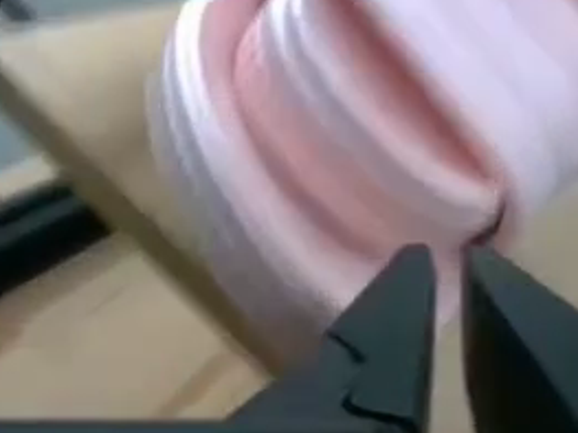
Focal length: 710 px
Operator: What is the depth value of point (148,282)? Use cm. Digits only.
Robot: 35
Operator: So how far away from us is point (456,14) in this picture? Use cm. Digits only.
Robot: 16
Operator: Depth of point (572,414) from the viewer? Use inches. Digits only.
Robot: 2
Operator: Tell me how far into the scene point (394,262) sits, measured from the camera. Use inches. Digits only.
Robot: 4
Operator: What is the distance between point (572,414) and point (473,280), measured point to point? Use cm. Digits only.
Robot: 3
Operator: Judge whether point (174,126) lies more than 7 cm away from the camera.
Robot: Yes
